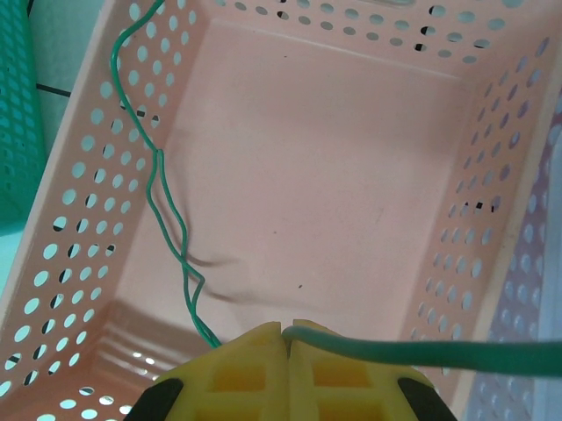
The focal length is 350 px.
Is the point at (331,99) farther from the camera than the point at (321,336), or is it the other way around? Reply in plain English.
Answer:
The point at (331,99), I'd say.
I'm wondering how far the point at (190,299) is from the point at (543,133). Reply in plain English.
Answer:
My estimate is 0.213 m.
How far from the camera would you say the point at (502,281) is? Reply in plain English.
Answer:
Close to 0.137 m.
Estimate how far the point at (502,281) lies from the point at (464,396) in the physical scene. Reply in plain English.
Answer:
Straight line: 0.048 m.
For this image, determine the depth of the point at (396,407). Reply in plain English.
Answer:
The point at (396,407) sits about 0.055 m away.
